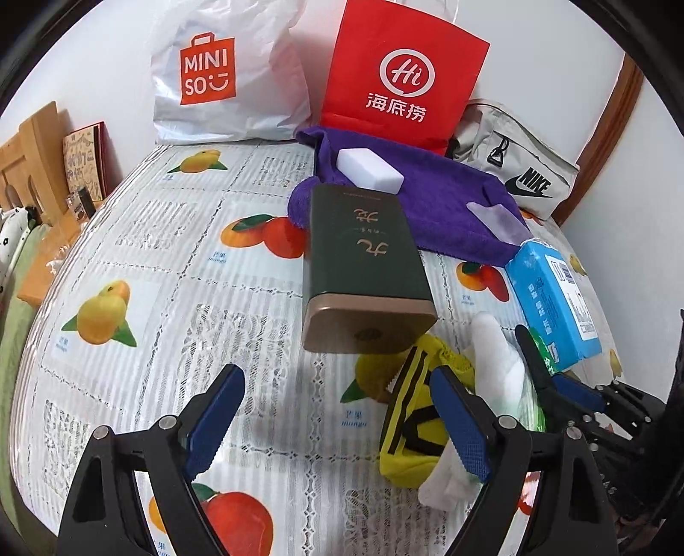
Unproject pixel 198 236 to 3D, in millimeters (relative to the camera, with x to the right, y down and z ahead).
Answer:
(-133, -58, 222)

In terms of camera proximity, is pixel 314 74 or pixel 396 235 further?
pixel 314 74

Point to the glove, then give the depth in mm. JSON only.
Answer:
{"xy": [498, 359], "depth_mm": 164}

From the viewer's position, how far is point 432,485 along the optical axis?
111mm

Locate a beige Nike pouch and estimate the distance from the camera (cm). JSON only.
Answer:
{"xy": [526, 179], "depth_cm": 38.3}

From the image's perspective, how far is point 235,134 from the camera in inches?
12.00

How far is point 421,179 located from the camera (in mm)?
370

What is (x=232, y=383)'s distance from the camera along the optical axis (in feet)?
0.322

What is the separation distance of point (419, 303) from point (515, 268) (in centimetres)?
21.8

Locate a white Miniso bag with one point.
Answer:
[213,77]

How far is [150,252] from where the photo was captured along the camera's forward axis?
20.0 cm

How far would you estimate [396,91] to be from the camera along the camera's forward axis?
0.307m

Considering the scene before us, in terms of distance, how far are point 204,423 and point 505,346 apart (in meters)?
0.199

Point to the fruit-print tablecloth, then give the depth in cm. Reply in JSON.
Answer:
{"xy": [170, 265], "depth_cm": 19.8}

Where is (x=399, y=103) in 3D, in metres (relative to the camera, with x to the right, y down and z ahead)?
(0.097, -0.304, 0.324)

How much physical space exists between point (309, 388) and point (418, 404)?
2.99 inches

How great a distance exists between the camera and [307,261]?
0.181 m

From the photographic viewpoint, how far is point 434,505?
0.103m

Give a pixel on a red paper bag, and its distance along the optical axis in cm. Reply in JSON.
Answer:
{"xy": [405, 77], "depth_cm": 28.4}

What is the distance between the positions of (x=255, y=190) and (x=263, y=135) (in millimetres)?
126

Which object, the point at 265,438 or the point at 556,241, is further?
the point at 556,241

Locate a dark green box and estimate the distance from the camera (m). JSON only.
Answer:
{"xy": [363, 265], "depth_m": 0.159}

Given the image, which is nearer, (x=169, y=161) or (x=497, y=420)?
(x=497, y=420)
